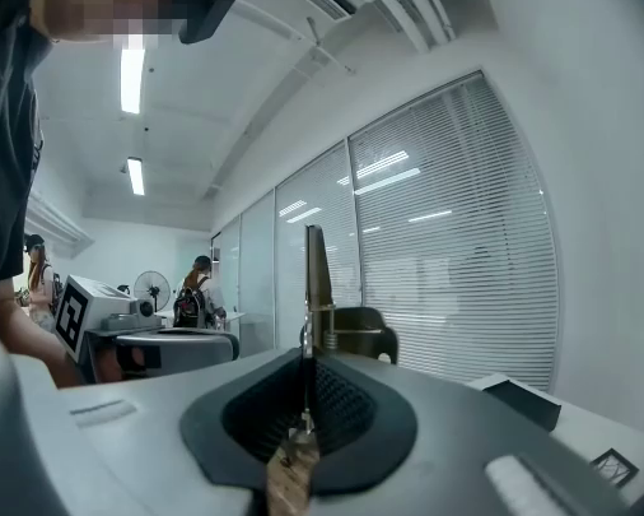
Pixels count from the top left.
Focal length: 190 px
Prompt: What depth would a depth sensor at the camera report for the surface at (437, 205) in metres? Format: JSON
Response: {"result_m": 0.99}

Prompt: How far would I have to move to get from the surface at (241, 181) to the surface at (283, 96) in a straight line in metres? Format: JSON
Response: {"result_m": 1.63}

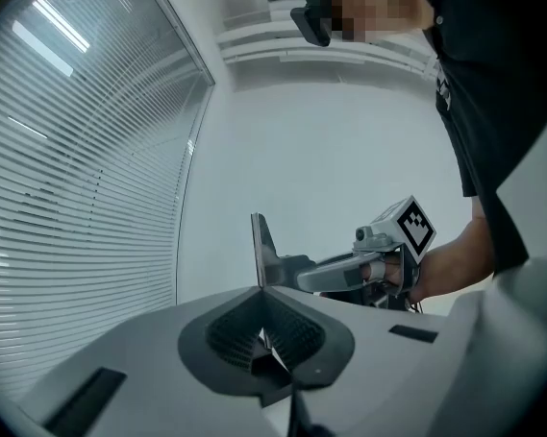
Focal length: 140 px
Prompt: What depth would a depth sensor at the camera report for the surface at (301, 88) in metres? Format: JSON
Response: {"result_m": 1.07}

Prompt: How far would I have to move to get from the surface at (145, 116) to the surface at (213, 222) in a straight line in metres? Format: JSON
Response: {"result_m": 0.68}

